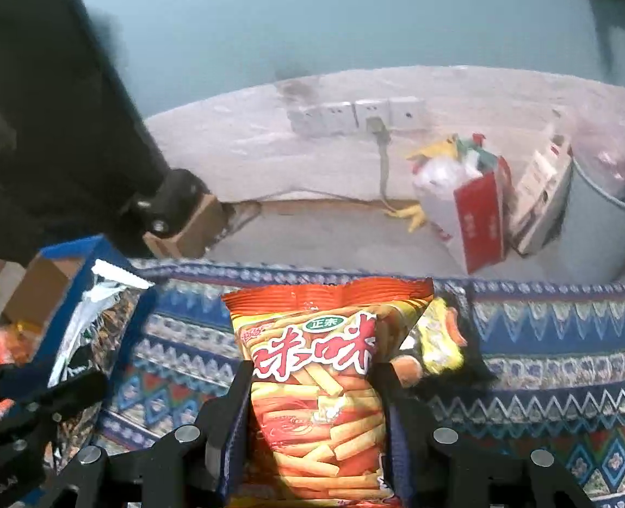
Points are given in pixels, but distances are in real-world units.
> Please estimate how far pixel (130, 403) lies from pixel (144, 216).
about 77.2cm
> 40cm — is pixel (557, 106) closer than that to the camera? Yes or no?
no
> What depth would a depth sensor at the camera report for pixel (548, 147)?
about 58.4cm
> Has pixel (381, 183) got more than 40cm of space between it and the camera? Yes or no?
yes
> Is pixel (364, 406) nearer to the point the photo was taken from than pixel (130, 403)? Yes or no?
yes
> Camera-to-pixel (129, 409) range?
about 28.3cm
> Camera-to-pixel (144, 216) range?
about 93.5cm
